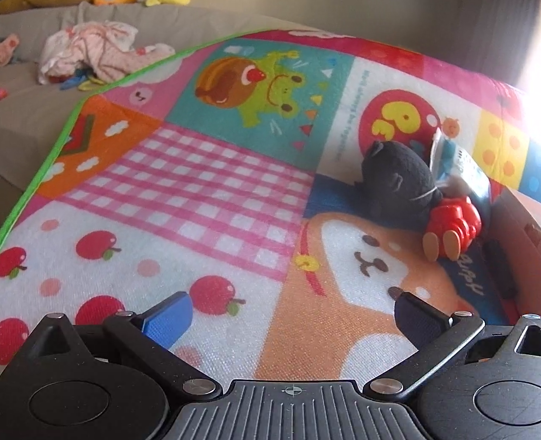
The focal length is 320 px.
| est. distance the colourful play mat @ (223, 174) to the black plush @ (401, 188) | 0.17 m. |
| closer to viewer the colourful play mat @ (223, 174) vs the spot at pixel (428, 285) | The spot at pixel (428, 285). |
| the black plush @ (401, 188) depth from viewpoint | 0.28 m. |
| the spot at pixel (289, 168) depth from viewpoint | 0.36 m. |
| the spot at pixel (350, 160) depth value | 0.37 m. |
| Euclidean the spot at pixel (520, 265)–the spot at pixel (301, 7) | 1.17 m. |
